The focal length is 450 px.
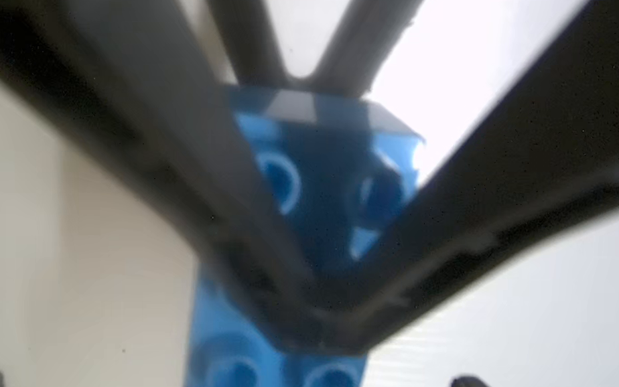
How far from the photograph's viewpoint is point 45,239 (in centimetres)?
13.7

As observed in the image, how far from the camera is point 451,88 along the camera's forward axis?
146mm

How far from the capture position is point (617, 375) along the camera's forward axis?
0.22 metres

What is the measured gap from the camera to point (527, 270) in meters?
0.18

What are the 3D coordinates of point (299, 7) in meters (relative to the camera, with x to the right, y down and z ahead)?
(-0.003, -0.049, 0.124)

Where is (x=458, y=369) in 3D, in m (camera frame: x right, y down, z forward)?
(0.056, 0.064, 0.199)

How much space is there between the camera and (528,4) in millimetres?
139

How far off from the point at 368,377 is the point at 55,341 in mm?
120

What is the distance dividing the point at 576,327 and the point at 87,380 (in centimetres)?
18.8

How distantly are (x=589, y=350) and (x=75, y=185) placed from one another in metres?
0.20

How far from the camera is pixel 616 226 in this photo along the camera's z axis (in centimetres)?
18.3

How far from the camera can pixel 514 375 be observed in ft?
0.68

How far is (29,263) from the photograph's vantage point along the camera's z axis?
0.456 feet

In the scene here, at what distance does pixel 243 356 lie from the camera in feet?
0.25

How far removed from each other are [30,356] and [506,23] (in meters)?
0.19

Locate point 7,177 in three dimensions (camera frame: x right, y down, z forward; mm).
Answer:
(-94, -4, 125)
